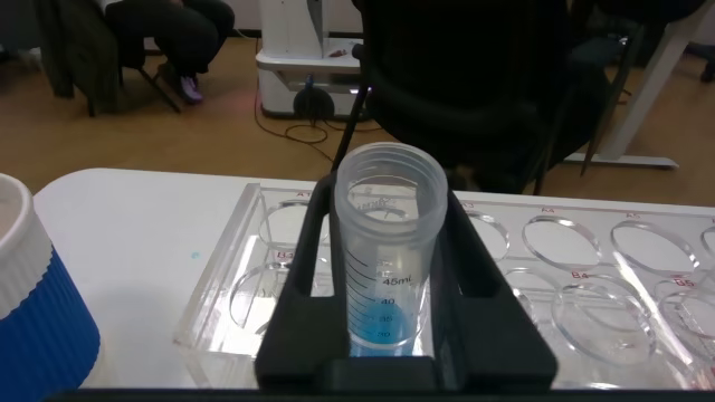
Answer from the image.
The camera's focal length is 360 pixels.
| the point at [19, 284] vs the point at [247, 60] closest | The point at [19, 284]. |
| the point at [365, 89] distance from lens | 43.0 in. |
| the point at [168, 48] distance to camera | 67.5 in. |
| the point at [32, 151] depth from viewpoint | 63.1 in. |
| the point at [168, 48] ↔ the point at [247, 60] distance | 32.2 in. |
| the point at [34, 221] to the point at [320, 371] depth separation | 2.2 in. |
